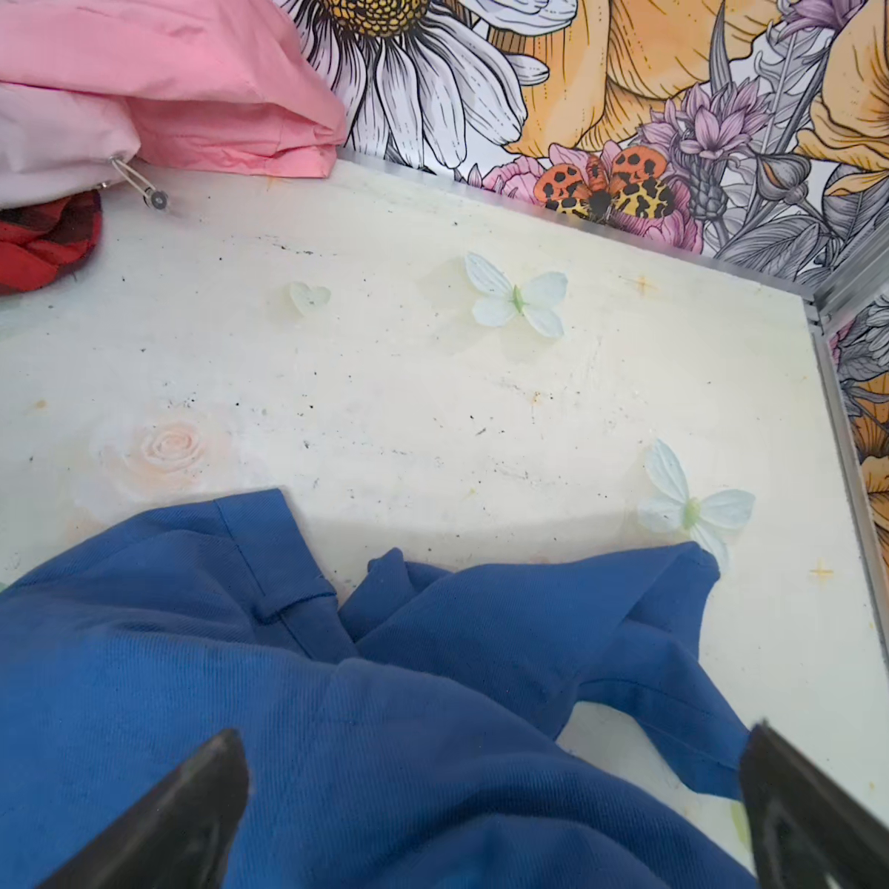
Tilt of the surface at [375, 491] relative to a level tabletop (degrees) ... 0
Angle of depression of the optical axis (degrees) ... 61
